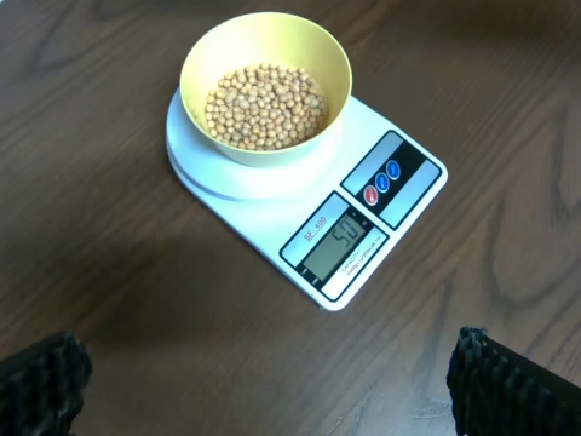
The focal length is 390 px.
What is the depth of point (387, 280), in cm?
30.0
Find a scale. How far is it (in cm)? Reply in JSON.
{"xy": [323, 211], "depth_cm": 30.0}
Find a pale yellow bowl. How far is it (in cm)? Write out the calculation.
Pixel: (266, 36)
Edge pixels: (197, 125), (341, 46)
Size in pixels = √((341 - 197)² + (125 - 46)²) = 164 px
Real size ≈ 11.7 cm
Depth = focal length · real size / size in pixels = 390 · 11.7 / 164 = 27.8 cm
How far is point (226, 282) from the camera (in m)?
0.305
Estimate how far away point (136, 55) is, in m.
0.390
